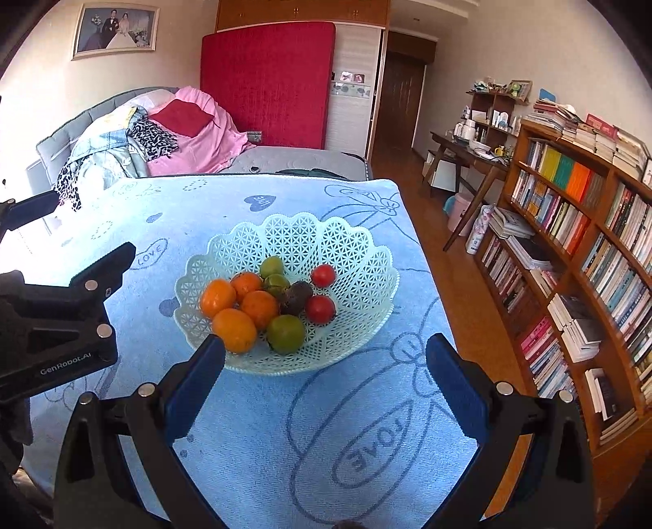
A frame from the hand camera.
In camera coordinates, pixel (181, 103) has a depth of 149 centimeters.
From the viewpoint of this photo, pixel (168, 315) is 25 centimeters away.
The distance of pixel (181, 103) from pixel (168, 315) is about 212 centimeters.
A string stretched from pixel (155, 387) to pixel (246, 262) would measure 25 centimeters.
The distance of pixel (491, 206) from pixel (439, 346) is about 186 centimeters.
